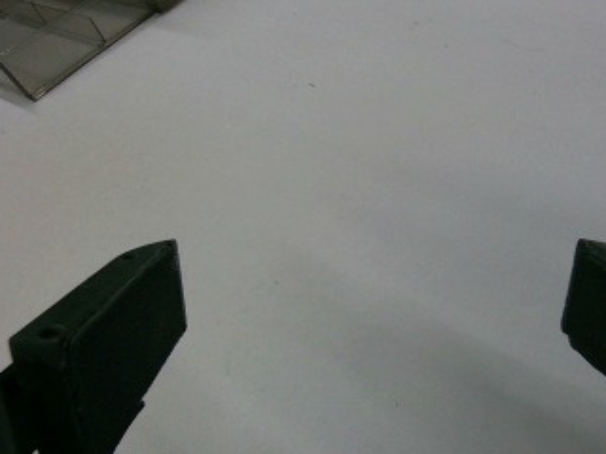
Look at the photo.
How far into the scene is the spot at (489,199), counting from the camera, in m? About 0.159m.
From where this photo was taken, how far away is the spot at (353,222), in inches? Roughly 6.5in.
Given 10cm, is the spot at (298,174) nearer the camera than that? No
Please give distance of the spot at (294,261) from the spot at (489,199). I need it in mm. ~82mm
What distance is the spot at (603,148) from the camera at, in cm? It's 16.3cm away.
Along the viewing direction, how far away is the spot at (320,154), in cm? 19.4cm.
